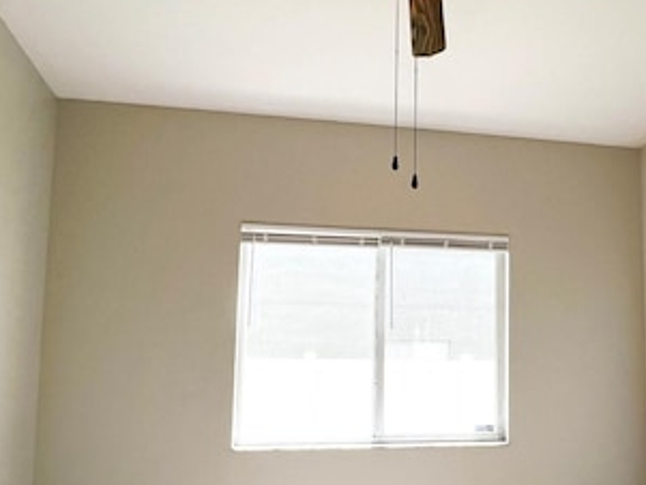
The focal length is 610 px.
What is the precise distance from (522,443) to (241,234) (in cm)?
180

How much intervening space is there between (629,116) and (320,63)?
63.6 inches

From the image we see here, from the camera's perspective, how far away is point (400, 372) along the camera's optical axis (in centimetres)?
313

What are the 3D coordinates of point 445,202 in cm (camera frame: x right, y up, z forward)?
(67, 21, 324)

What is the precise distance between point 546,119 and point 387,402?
1.71m

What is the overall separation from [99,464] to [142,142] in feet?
5.09

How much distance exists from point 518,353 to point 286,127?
5.51 ft

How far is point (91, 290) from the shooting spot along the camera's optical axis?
3142 mm

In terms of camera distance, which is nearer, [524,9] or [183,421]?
[524,9]

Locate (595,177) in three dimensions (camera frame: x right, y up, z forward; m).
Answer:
(1.54, 0.37, 3.30)

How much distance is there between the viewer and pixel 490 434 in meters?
3.06

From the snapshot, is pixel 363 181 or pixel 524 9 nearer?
pixel 524 9

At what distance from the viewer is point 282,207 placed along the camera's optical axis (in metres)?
3.23

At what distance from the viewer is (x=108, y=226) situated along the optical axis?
320cm

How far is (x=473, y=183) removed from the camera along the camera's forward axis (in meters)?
3.27

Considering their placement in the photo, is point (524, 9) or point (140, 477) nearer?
point (524, 9)

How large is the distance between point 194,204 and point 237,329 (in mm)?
647

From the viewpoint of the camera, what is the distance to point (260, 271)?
10.6 ft

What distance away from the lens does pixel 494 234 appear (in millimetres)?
3219

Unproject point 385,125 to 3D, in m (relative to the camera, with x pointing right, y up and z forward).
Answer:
(0.35, 0.60, 3.31)

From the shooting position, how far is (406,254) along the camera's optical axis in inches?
128
